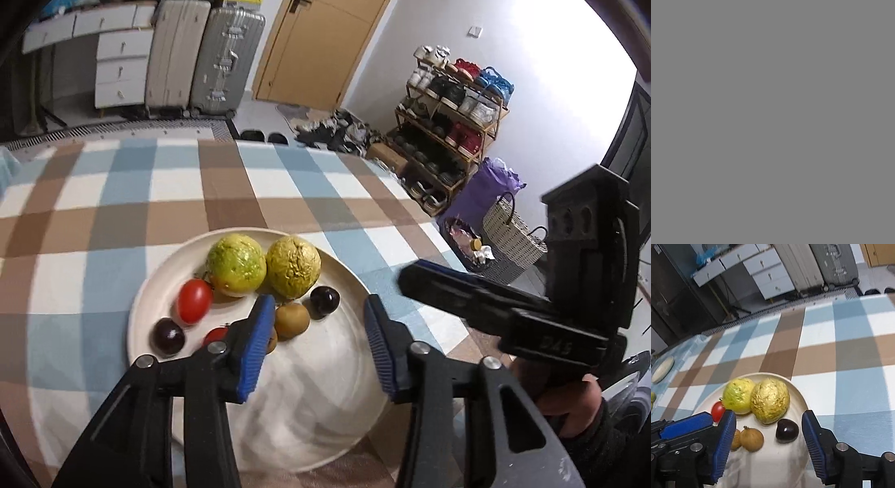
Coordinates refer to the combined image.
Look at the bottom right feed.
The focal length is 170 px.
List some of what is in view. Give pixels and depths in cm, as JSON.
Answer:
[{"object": "cream plate", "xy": [761, 486], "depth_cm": 16.9}, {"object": "round disc", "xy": [663, 369], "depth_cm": 92.6}, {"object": "checked tablecloth", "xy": [885, 362], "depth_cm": 20.9}]

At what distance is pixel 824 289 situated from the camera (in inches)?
63.80

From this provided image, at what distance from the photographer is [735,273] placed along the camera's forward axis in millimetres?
2149

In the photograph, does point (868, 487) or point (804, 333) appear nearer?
point (868, 487)

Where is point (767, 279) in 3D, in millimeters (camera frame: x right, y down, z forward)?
(-53, -975, 1721)

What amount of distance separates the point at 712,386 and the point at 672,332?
2.944 m

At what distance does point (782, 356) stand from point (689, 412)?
9.45 inches

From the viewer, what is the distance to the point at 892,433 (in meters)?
0.143

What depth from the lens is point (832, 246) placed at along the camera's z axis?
1267mm

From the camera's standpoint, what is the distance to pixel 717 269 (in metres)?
1.718

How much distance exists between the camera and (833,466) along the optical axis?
67 millimetres

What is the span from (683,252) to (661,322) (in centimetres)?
137.9

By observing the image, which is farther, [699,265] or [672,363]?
[699,265]

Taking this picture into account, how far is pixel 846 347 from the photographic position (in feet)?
0.867

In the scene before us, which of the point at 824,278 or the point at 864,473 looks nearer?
the point at 864,473

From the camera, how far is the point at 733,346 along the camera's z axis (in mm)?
446

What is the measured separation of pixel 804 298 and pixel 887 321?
1.607 metres

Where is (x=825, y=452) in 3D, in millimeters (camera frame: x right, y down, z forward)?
(27, 43, 75)
